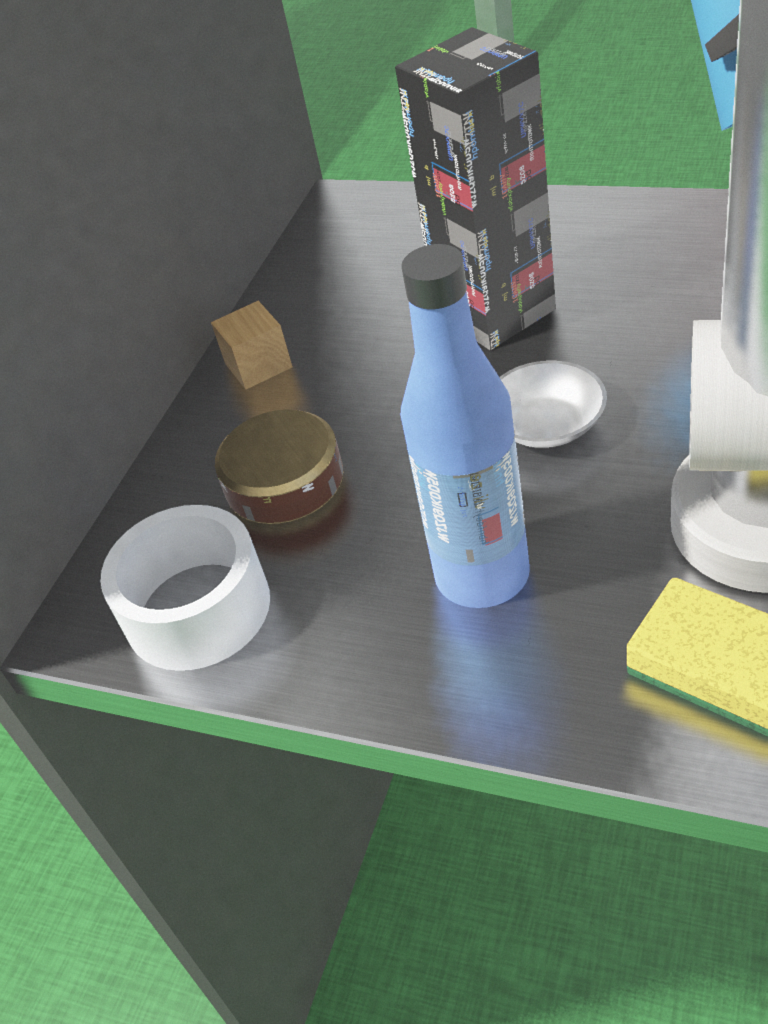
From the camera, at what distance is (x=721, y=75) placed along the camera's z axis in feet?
2.531

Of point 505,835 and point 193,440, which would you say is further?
point 505,835

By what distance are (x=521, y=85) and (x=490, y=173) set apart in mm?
59

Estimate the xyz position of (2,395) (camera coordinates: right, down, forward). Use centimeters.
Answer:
(-23.4, -7.2, 68.7)

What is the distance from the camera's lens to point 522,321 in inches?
33.74

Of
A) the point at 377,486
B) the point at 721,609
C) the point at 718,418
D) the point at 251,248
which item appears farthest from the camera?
the point at 251,248

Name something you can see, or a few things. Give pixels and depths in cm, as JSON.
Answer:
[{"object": "can", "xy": [279, 466], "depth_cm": 75.1}, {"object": "box", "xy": [483, 173], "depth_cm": 75.3}]

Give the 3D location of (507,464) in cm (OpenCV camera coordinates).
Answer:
(6.8, -2.6, 61.3)

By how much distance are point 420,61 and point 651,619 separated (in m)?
0.399

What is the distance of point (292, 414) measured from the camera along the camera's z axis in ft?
2.577

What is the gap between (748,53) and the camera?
1.527 ft

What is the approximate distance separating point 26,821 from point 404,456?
1.064 metres

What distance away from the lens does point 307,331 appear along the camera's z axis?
0.909 m

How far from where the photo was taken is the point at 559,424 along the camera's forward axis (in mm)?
778

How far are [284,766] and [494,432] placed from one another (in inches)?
26.79

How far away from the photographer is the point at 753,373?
1.874 ft

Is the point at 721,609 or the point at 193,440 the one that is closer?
the point at 721,609

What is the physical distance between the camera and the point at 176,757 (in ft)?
3.121
